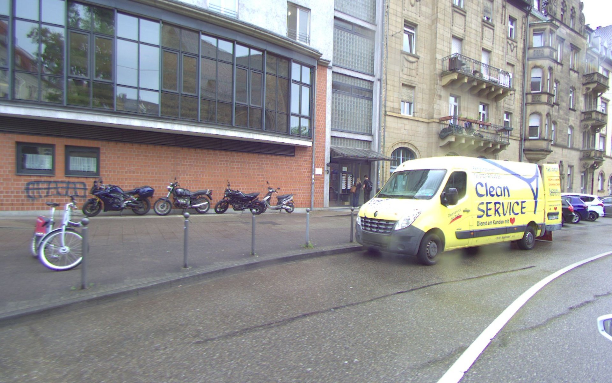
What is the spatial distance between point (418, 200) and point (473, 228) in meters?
1.88

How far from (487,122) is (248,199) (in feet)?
55.7

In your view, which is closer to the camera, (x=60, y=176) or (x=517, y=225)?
(x=517, y=225)

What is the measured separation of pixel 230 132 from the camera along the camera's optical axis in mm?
12710

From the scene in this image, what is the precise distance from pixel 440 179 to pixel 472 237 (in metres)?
1.80

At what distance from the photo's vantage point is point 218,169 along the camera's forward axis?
43.9 feet

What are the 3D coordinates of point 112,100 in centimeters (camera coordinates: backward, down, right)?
(-1038, -295, -649)

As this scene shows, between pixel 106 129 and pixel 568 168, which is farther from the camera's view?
pixel 568 168

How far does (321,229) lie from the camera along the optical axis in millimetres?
9664

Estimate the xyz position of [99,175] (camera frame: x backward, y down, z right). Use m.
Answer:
(-11.20, -0.64, -7.44)

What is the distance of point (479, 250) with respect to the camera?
317 inches

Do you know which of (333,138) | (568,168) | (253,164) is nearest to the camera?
(253,164)

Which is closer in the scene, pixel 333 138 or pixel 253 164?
pixel 253 164

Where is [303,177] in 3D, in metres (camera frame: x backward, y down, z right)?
(-15.53, -0.79, -0.25)

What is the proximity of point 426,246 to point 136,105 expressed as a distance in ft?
34.0

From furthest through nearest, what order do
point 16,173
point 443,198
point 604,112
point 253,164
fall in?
point 604,112 > point 253,164 > point 16,173 > point 443,198

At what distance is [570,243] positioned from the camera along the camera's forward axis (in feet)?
31.4

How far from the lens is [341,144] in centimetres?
1721

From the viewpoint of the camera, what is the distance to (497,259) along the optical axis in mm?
8207

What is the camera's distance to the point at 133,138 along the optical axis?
11716 mm

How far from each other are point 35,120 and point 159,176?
4038mm

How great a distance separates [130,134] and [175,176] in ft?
7.02

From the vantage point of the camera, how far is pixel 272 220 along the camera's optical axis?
1099 centimetres
